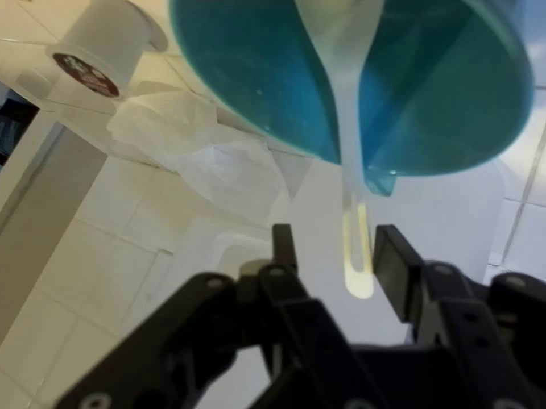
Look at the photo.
the spoon located at (350, 119) depth value (mm) ... 153
closer one (pixel (129, 286), pixel (306, 333)) ... pixel (306, 333)
farther target (pixel (453, 88), pixel (364, 168)) ... pixel (364, 168)
d(the spoon located at (350, 119), pixel (453, 88)) (mm) ... 39
pixel (50, 54) depth beyond pixel (395, 101) (mm) ... 86
